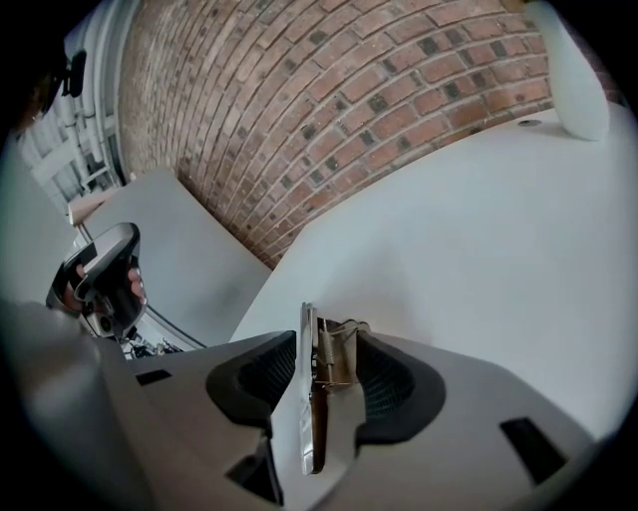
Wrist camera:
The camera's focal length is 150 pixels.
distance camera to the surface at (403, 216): 24 cm
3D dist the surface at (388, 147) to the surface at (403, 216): 25 cm
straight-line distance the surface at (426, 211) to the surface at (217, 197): 87 cm
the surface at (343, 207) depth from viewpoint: 46 cm
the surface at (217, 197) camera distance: 67 cm
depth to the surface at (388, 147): 33 cm
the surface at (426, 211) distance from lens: 21 cm
